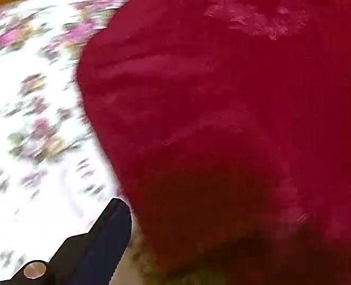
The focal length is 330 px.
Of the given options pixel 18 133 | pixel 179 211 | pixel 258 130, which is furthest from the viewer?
pixel 18 133

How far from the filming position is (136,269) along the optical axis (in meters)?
0.188

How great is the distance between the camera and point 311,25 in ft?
1.218

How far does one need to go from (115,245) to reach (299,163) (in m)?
0.173

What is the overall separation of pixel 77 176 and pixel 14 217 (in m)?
0.059

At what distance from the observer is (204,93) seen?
0.273 meters

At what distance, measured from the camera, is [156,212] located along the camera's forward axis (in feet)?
0.687

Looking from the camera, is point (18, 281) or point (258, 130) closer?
point (18, 281)

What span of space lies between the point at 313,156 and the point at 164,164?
11.3 cm

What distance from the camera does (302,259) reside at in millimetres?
181

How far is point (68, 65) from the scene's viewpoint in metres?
0.351

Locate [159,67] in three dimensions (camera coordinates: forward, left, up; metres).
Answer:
(0.304, 0.016, 0.070)

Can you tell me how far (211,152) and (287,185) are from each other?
2.32 inches

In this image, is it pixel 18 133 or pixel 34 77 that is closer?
pixel 18 133

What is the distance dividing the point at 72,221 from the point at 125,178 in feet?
0.165

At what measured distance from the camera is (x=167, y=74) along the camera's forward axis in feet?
0.973

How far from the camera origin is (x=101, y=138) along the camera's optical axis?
0.265 meters

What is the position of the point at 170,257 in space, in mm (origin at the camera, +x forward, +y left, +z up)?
(190, 5, -69)

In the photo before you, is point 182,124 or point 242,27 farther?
point 242,27

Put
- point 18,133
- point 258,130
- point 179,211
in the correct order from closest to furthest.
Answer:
point 179,211 < point 258,130 < point 18,133

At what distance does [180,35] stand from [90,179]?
17.6 cm

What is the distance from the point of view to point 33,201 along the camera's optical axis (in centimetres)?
22.3

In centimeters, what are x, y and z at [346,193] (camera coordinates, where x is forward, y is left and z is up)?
(21.1, -12.1, -3.9)
